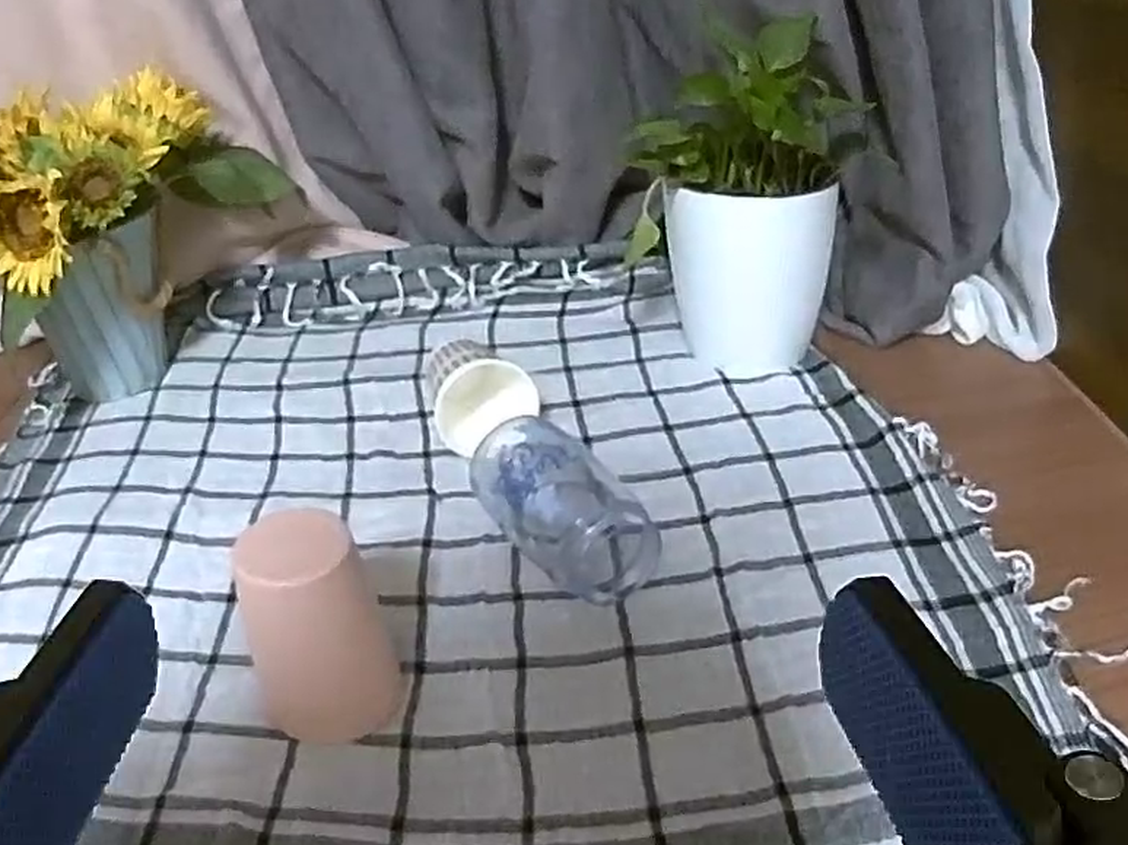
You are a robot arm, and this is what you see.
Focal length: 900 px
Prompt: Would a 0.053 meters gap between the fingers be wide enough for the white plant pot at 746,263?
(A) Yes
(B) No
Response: (B) No

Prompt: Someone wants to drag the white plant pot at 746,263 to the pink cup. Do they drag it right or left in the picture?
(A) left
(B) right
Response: (A) left

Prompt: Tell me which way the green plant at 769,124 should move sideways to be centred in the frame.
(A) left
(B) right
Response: (A) left

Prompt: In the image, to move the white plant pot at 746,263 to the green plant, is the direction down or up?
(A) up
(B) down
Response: (A) up

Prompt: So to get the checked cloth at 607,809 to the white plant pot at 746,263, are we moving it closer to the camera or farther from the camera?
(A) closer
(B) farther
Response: (B) farther

